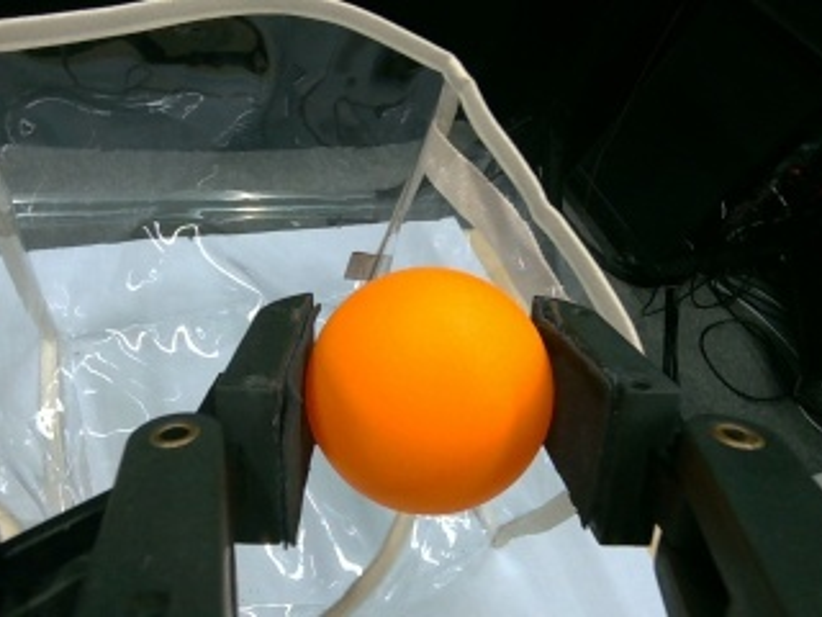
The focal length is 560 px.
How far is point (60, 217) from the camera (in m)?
0.335
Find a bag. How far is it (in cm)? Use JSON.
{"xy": [129, 168], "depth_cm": 31.2}
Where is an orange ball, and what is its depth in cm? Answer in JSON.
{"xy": [427, 371], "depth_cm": 8.4}
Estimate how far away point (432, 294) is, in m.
0.092
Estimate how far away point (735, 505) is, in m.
0.057
